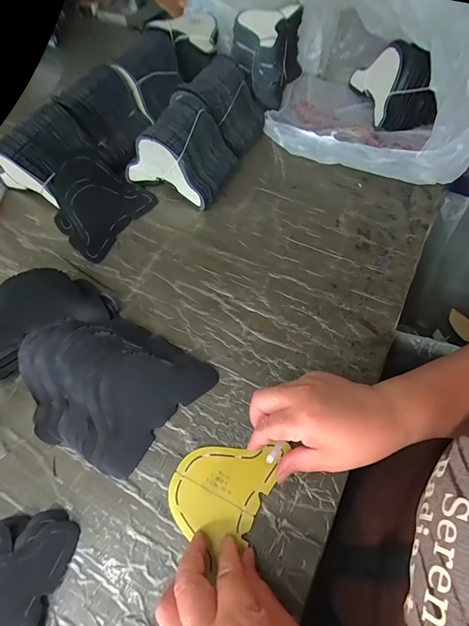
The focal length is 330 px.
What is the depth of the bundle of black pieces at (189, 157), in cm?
47.4
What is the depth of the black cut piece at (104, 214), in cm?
46.2
